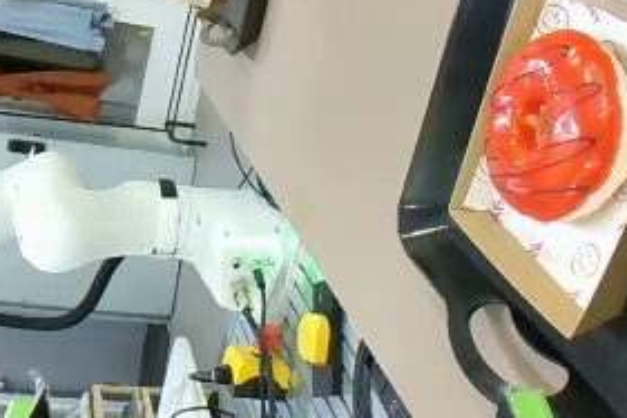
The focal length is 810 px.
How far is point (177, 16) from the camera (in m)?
4.612
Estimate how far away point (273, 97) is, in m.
0.883
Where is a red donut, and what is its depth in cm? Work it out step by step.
Position in the image: (556, 130)
Endpoints: (536, 220), (574, 32)
Apparent span = sqrt((574 - 536)^2 + (220 - 32)^2) = 192 px
True span: about 9.1 cm
Distance from the camera = focal length * true span / apparent span = 810 * 9.1 / 192 = 38.4 cm
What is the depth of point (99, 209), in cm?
111.5
